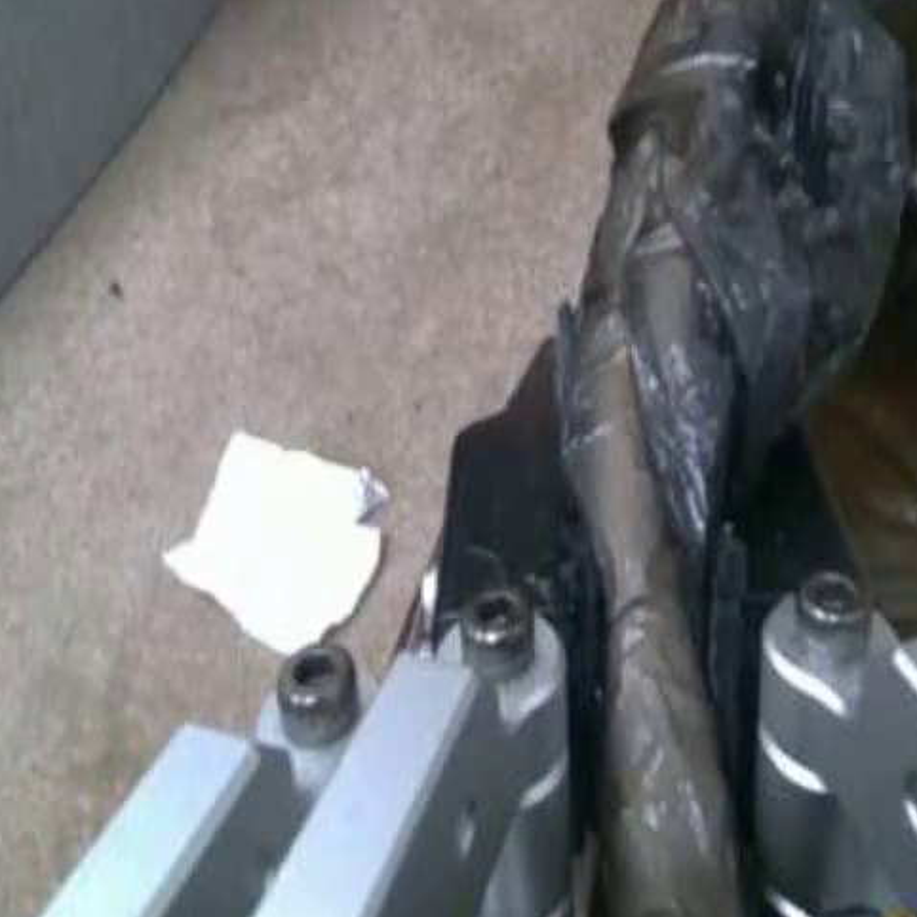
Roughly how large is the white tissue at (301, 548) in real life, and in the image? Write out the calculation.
Actual span ≈ 10.9 cm
Opposite edges: (208, 495), (366, 586)
Span in the image = √((366 - 208)² + (586 - 495)²) = 182 px
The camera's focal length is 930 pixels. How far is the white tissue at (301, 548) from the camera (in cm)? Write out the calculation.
Distance from the camera = focal length · actual span / span in the image = 930 · 10.9 / 182 = 55.7 cm
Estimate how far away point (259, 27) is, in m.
0.743
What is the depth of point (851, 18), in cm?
14.3
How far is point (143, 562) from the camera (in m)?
0.540
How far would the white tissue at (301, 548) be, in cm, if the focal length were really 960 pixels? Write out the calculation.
Distance from the camera = focal length · actual span / span in the image = 960 · 10.9 / 182 = 57.5 cm
